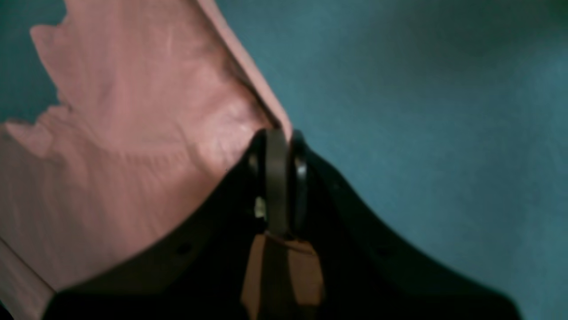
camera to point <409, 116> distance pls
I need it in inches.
Point <409, 116> sits about 3.7 inches away.

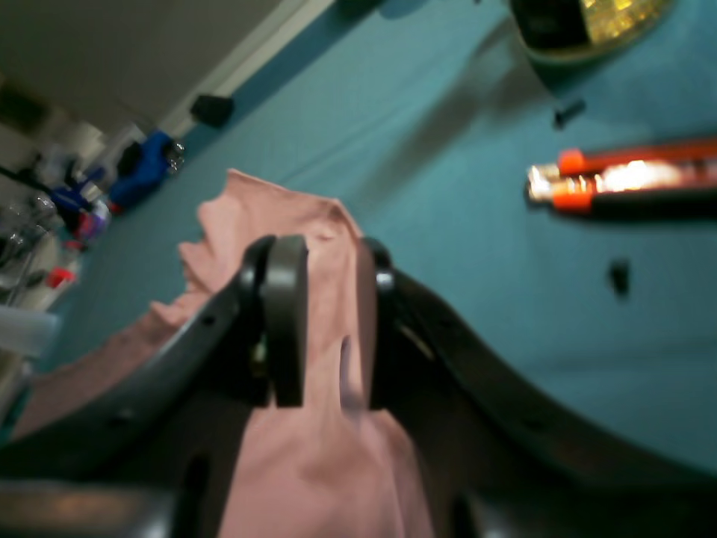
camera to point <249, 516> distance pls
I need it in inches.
Point <249, 516> sits about 10.9 inches away.

